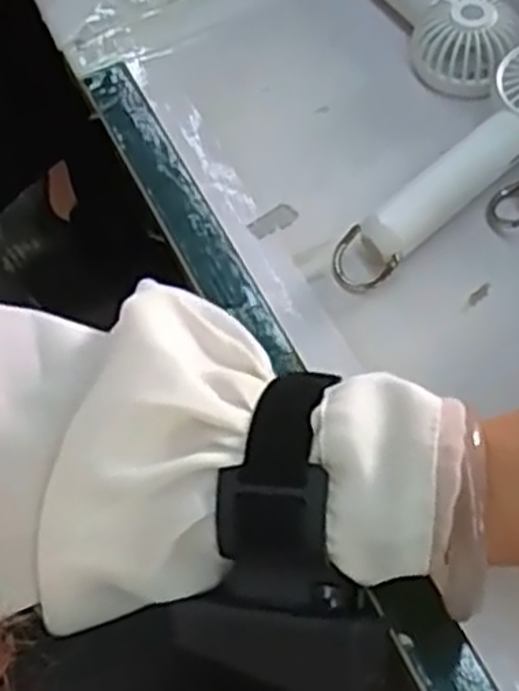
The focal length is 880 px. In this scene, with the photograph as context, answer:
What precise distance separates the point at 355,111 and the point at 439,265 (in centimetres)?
10.6

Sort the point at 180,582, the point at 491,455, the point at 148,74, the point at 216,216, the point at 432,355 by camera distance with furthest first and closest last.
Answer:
the point at 148,74
the point at 216,216
the point at 432,355
the point at 180,582
the point at 491,455

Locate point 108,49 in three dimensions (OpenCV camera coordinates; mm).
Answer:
(-83, -164, 486)

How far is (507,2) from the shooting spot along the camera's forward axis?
443mm

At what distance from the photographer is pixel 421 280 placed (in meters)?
0.385

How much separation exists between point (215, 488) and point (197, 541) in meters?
0.020

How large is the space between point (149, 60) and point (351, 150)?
13.4 centimetres

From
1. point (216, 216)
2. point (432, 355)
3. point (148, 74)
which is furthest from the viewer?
point (148, 74)

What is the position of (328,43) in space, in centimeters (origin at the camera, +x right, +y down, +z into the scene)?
(3.7, -16.5, 46.7)

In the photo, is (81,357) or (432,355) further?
(432,355)

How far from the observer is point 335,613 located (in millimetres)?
289

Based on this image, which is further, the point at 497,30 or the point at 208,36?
the point at 208,36

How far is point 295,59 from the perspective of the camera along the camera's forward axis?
0.462 metres

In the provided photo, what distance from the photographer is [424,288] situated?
38.3cm

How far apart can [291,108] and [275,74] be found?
0.097ft

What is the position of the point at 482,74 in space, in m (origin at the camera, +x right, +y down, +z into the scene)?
(0.113, -0.137, 0.430)

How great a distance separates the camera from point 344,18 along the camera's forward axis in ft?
1.580

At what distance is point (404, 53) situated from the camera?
45.7 cm

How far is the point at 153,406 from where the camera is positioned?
0.273 meters

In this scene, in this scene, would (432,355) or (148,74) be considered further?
(148,74)

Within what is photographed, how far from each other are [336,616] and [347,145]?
0.772 ft

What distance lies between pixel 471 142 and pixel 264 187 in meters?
0.101

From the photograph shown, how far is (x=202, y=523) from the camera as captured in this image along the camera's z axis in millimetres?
280
